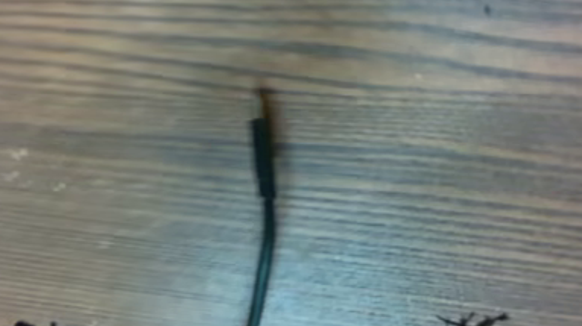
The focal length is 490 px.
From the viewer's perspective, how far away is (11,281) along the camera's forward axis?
20.5cm

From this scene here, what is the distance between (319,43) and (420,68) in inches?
1.31

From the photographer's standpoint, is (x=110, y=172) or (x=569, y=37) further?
(x=110, y=172)

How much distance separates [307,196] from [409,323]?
6.6cm

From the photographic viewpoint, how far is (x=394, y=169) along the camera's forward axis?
0.175 meters

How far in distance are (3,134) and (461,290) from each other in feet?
0.603

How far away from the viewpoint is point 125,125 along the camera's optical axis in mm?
177

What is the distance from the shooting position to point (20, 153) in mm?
184

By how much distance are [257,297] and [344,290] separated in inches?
1.35

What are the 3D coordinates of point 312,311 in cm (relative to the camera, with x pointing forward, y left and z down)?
(19.7, -0.8, 5.9)

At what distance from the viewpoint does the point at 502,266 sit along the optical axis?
183 millimetres

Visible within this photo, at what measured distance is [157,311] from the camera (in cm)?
20.3

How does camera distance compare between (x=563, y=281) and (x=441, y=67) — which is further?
(x=563, y=281)

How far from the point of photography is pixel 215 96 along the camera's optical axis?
17.1 cm

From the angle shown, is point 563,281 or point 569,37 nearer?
point 569,37

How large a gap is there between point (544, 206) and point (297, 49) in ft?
0.330

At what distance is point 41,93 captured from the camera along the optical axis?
6.92 inches

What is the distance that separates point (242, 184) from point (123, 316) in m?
0.083

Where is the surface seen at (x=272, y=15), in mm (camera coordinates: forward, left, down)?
(161, 6, -48)

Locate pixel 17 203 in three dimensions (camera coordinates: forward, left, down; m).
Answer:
(0.192, 0.111, 0.017)

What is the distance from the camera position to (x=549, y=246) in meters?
0.179
